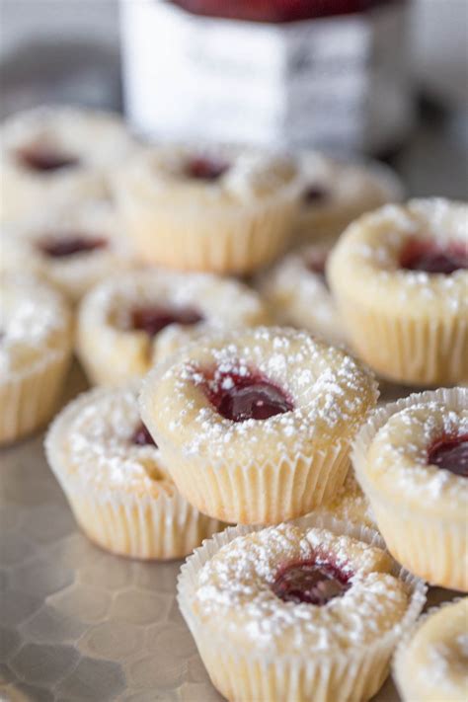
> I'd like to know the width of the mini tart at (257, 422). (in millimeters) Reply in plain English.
47 millimeters or so.
